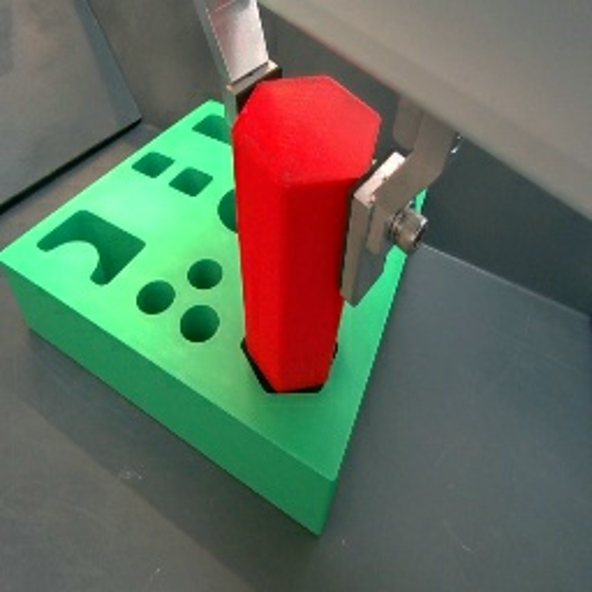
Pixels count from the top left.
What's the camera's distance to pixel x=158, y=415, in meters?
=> around 0.218 m
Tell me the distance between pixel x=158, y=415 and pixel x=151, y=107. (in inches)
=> around 12.7 in
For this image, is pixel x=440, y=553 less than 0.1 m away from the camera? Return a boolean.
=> false
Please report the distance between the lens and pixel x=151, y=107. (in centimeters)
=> around 43.1 cm
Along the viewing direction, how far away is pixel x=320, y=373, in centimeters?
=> around 17.7 cm
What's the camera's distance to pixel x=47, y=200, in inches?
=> around 13.4 in
